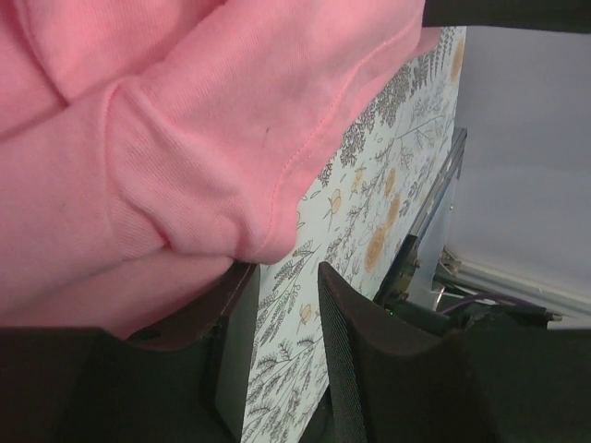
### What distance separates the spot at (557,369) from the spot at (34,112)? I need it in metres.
Approximately 0.091m.

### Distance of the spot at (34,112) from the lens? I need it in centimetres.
Approximately 7.1cm.

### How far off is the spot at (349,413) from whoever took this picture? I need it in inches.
Approximately 2.4in.

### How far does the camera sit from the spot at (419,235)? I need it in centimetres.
Approximately 43.6cm.

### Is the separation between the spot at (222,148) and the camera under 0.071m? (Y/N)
N.

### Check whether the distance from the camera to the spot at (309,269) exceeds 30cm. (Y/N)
N.

